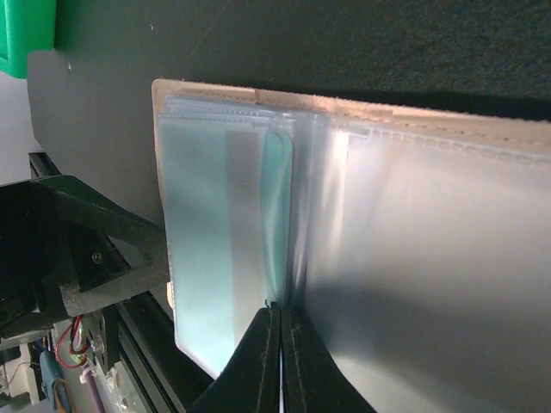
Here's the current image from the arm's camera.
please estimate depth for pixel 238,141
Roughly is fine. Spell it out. ninety-three millimetres
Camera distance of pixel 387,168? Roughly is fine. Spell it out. sixty-eight millimetres
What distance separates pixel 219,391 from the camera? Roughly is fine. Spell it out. fifty-four millimetres
